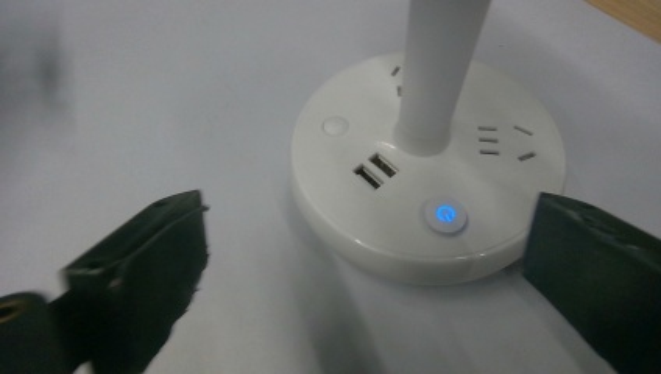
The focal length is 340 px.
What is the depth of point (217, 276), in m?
0.153
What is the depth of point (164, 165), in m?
0.190
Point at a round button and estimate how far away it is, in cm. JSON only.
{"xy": [446, 217], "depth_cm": 12.5}
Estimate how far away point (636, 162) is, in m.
0.165
